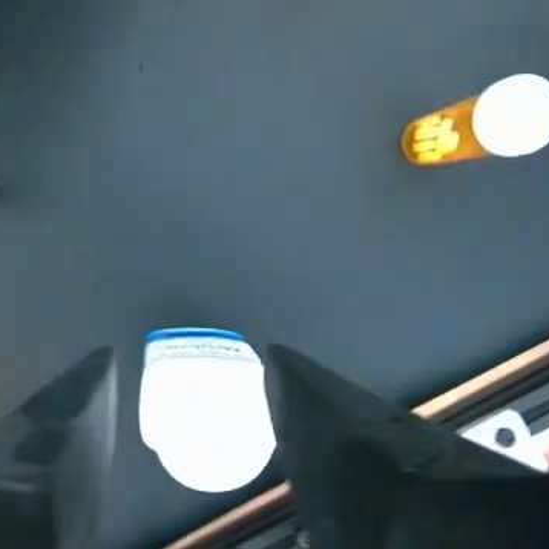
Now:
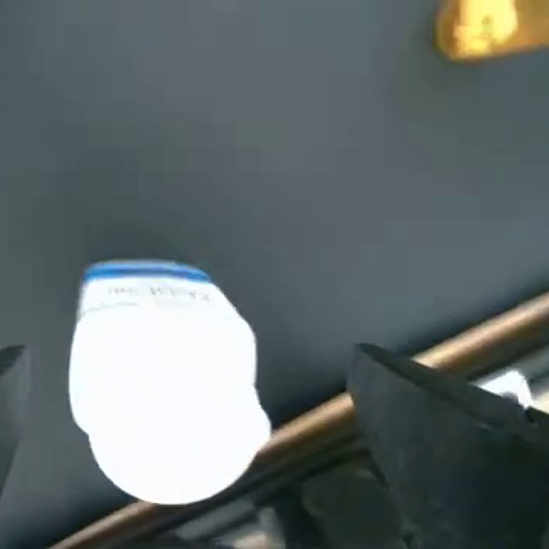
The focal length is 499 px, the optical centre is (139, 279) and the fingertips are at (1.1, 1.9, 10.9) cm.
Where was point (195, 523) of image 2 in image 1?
[253, 541]
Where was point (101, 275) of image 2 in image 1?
[161, 337]
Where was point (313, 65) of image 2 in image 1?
[312, 175]
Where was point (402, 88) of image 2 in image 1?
[383, 189]
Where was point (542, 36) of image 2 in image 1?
[475, 150]
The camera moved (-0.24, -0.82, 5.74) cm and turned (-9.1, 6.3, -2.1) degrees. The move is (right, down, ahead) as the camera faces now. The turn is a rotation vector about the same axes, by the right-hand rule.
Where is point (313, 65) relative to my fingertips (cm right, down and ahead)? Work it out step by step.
In image 1: (312, 175)
Lens distortion: small
With the camera's turn undone = (312, 175) rotated by (9.1, -6.3, 2.1) degrees = (264, 99)
Parallax in x = 264 - 313 = -49 px
Pixels from centre = 264 - 139 = 125 px
Depth = (focal length * move right - pixels from centre * move ahead) / parallax = (499 * (-0.24) - 125 * 5.74) / (-49) = (-119.76 - 717.5) / (-49) = -837.26 / (-49) = 17.1 cm
Right of the camera = (x - centre x) * depth / focal length = (313 - 139) * 17.1 / 499 = 6.0 cm
Down from the camera = (y - centre y) * depth / focal length = (65 - 279) * 17.1 / 499 = -7.3 cm
From the fingertips = (right, down, depth) - fingertips = (6.0, -7.3, 17.1) - (1.1, 1.9, 10.9) = (4.9, -9.2, 6.2) cm
Between the fingers? no
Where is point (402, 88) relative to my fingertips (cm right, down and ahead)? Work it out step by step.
In image 1: (383, 189)
Lens distortion: small
With the camera's turn undone = (383, 189) rotated by (9.1, -6.3, 2.1) degrees = (331, 119)
Parallax in x = 331 - 402 = -71 px
Pixels from centre = 331 - 139 = 192 px
Depth = (focal length * move right - pixels from centre * move ahead) / parallax = (499 * (-0.24) - 192 * 5.74) / (-71) = (-119.76 - 1102.08) / (-71) = -1221.84 / (-71) = 17.2 cm
Right of the camera ~ 9.2 cm
Down from the camera ~ -6.7 cm
From the fingertips = (right, down, depth) - fingertips = (9.2, -6.7, 17.2) - (1.1, 1.9, 10.9) = (8.1, -8.6, 6.3) cm
Between the fingers? no
